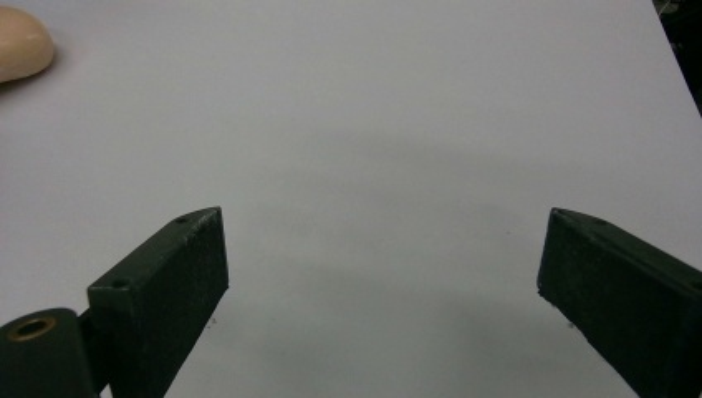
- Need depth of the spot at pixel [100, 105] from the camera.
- 178 mm
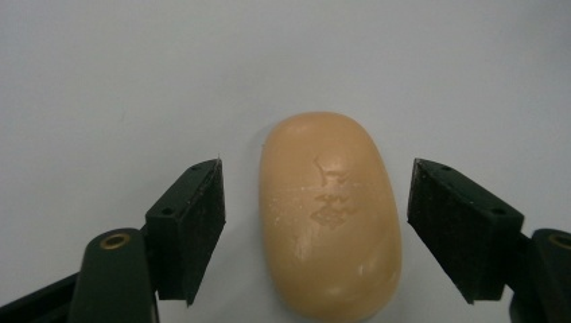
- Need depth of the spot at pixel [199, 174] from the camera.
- 86 mm
